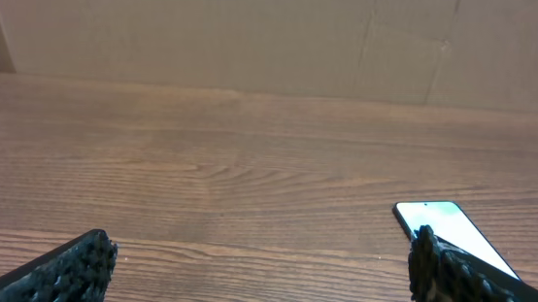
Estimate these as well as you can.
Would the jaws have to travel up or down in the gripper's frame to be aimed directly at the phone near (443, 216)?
down

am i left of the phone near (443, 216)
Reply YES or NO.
YES

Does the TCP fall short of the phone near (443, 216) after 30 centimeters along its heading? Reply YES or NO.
NO

